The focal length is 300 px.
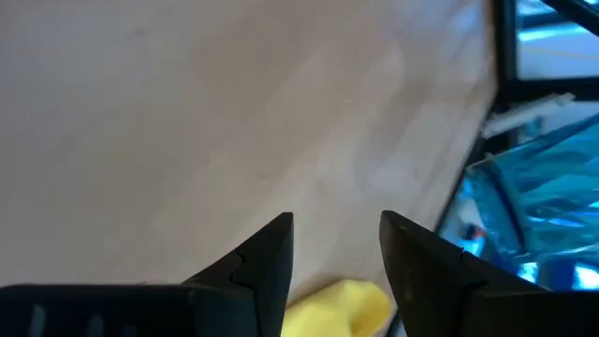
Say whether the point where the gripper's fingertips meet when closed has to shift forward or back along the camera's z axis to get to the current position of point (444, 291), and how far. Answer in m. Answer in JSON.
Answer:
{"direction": "back", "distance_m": 0.049}

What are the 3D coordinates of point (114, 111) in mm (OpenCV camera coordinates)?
(-85, -27, 136)

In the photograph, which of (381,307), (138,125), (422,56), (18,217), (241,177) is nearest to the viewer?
(18,217)

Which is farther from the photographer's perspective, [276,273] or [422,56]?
[422,56]

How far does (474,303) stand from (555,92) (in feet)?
2.186

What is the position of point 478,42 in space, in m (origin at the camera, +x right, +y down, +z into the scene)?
(0.285, -0.209, 0.485)

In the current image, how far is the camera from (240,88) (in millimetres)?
180

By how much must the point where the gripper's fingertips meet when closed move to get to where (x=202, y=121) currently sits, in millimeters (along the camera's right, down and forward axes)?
(-65, -47, 57)

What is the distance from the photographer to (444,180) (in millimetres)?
458

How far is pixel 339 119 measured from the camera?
0.252 meters

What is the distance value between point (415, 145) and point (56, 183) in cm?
34.1

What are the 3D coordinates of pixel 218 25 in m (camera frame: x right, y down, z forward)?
(-0.046, -0.080, 0.165)

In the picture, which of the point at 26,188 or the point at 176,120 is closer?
the point at 26,188

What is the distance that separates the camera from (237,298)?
0.163 ft

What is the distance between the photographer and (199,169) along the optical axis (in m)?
0.170

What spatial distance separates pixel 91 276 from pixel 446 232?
18.81 inches

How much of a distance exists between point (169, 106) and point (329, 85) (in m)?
0.128

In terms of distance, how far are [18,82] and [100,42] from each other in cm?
3.4

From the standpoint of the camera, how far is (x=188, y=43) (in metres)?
0.155

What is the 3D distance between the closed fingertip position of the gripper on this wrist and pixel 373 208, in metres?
0.218

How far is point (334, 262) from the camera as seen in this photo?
0.919 feet

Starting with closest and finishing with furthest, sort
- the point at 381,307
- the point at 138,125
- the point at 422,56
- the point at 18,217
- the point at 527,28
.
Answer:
the point at 18,217
the point at 138,125
the point at 381,307
the point at 422,56
the point at 527,28

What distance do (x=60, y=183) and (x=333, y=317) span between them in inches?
8.18

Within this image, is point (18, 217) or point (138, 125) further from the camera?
point (138, 125)

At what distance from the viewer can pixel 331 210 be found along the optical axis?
10.45 inches

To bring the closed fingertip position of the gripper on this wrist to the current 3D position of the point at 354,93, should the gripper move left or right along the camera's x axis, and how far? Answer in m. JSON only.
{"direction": "right", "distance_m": 0.035}

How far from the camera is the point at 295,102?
0.214m
